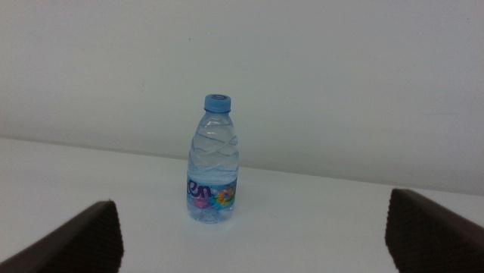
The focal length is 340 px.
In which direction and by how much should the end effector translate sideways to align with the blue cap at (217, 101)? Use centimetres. 3.4 centimetres to the left
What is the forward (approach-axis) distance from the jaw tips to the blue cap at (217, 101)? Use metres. 0.284 metres
